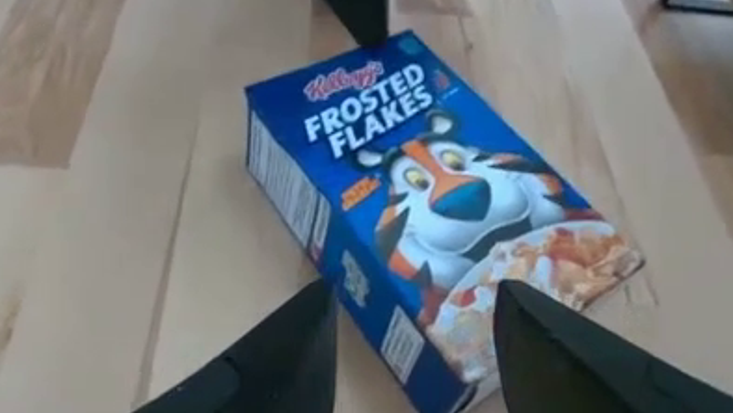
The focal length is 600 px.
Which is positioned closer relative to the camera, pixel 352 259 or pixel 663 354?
pixel 352 259

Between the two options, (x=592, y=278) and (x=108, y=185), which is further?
(x=108, y=185)

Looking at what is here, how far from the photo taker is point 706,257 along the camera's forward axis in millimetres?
240

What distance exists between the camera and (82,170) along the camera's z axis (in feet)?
0.723

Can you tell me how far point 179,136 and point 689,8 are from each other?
0.292 m

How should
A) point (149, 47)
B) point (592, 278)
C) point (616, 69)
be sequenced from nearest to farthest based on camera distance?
1. point (592, 278)
2. point (149, 47)
3. point (616, 69)

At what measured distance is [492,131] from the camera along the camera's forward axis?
20.9 centimetres

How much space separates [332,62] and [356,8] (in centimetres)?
2.2

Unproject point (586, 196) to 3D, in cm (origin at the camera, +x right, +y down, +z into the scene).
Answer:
(9.2, -0.4, 25.0)

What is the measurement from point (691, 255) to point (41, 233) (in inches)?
9.59

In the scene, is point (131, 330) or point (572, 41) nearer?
point (131, 330)

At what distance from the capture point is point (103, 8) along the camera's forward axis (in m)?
0.272

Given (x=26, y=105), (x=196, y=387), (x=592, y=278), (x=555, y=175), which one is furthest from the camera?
(x=26, y=105)

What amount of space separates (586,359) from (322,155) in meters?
0.130

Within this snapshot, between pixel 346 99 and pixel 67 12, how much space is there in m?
0.150

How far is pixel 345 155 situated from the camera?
193mm

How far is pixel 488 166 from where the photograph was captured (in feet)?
0.648

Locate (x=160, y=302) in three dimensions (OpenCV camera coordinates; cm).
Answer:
(-6.7, 3.1, 19.5)

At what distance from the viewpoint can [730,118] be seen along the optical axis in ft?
0.959

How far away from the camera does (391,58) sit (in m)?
0.223

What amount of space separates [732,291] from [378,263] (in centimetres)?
15.2

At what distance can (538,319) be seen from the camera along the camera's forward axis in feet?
0.283

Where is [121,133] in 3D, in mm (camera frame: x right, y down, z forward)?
(-96, -29, 233)
